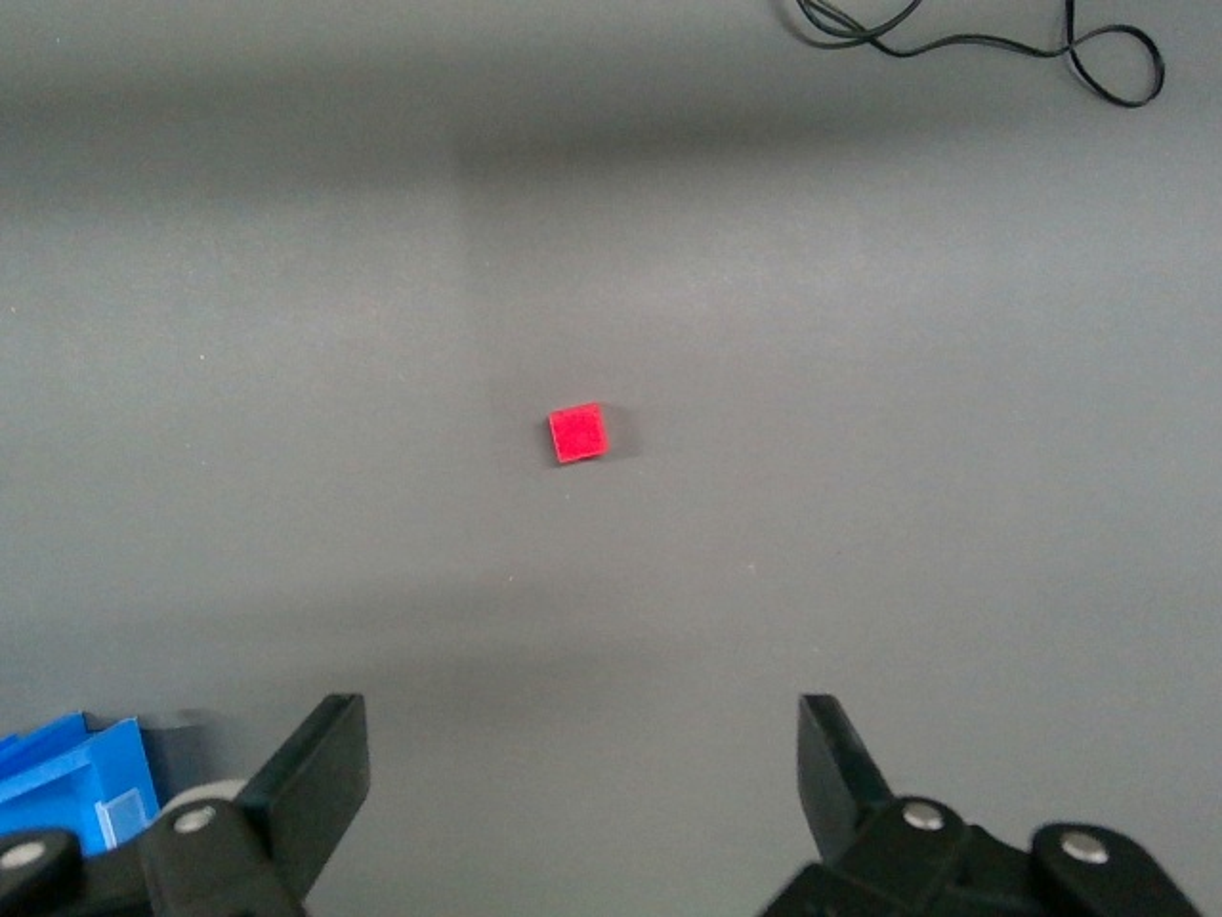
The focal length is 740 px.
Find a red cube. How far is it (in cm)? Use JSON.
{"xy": [579, 434], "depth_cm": 55.2}
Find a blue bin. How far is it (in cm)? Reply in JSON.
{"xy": [86, 788], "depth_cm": 53.5}
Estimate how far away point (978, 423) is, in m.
0.571
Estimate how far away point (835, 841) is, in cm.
12.2
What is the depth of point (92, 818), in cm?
54.0
